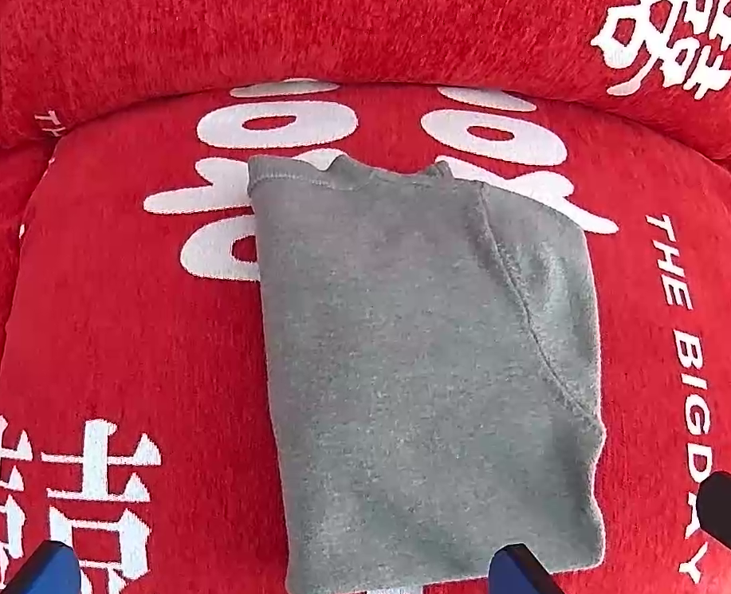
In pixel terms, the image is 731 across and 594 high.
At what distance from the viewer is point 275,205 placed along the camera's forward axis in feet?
1.127

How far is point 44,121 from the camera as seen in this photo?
41.6cm

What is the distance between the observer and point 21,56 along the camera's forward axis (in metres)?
0.335

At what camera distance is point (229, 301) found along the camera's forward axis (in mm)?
356

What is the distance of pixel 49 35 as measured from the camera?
0.324 m

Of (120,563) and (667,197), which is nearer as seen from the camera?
(120,563)

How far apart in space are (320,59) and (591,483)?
0.395 meters

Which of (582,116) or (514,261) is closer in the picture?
(514,261)

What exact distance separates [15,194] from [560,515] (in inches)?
22.34

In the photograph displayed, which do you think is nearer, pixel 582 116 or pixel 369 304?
pixel 369 304

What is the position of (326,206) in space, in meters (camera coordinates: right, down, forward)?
(-0.026, -0.064, 0.346)

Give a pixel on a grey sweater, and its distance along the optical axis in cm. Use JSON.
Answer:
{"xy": [422, 371], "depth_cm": 29.9}

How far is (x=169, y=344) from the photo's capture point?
13.47 inches

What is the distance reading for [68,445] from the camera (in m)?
0.307

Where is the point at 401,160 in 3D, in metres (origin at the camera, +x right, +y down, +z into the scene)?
(0.034, -0.121, 0.427)

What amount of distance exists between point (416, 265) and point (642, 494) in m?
0.250

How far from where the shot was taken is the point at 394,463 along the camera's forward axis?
0.279 m

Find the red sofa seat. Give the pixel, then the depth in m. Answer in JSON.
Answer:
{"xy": [135, 307], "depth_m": 0.356}

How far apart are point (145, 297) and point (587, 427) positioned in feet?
1.095
